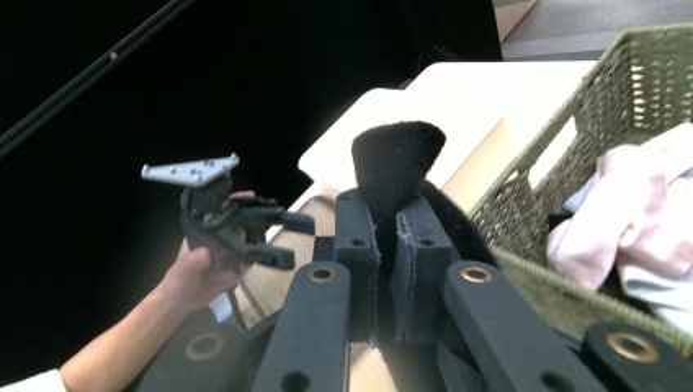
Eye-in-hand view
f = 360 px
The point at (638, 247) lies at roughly twenty-six centimetres from the camera.
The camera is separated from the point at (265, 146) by one hundred forty-five centimetres.
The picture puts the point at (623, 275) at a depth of twenty-seven centimetres.
